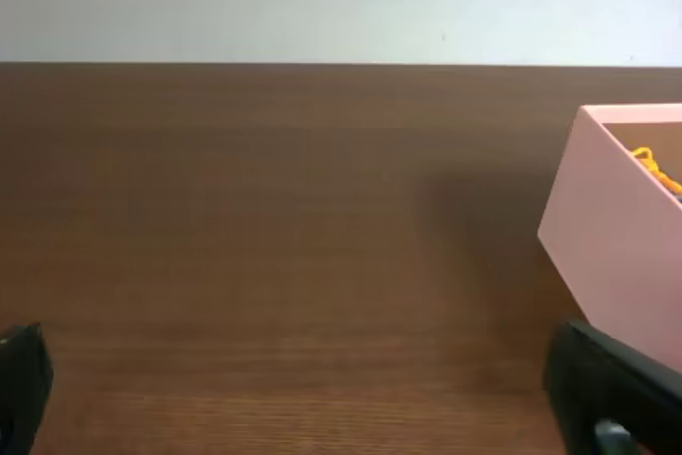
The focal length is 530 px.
Would moving the gripper 7 centimeters in its pointing direction leave it still before the box at (x=668, y=293)?
yes
Which direction, left or right, aligns the end effector with the box at (x=668, y=293)? Tell me briefly.
Looks like right.
